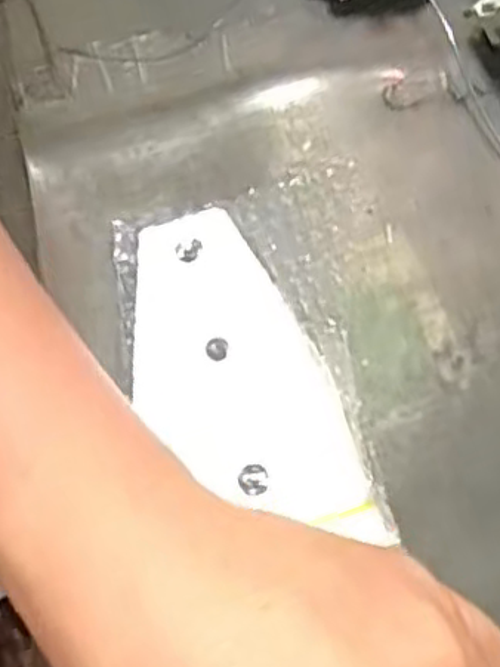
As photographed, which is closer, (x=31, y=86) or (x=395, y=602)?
(x=395, y=602)

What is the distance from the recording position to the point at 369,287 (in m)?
0.28

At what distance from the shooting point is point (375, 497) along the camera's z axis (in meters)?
0.23

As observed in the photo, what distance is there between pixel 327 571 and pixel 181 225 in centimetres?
13.1

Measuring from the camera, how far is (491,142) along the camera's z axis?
0.959 ft

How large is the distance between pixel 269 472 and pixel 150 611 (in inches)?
3.08

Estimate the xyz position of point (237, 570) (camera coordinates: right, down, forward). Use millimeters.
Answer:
(-2, 47, 173)

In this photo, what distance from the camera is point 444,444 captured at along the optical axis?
0.848 ft

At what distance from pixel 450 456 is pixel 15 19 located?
0.22 metres

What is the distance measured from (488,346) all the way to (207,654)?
14.7cm

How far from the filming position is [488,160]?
0.955 ft

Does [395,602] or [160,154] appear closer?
[395,602]

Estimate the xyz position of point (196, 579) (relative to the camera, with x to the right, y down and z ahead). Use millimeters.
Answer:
(-10, 48, 171)

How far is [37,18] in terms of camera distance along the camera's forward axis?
1.024ft

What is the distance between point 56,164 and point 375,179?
4.20 inches

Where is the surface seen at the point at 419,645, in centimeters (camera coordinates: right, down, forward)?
(3.3, 6.0, 16.6)

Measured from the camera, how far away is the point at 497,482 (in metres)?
0.25

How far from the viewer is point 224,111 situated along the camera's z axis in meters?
0.29

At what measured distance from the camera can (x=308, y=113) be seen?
28.5 centimetres

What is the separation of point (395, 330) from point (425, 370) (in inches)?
0.62
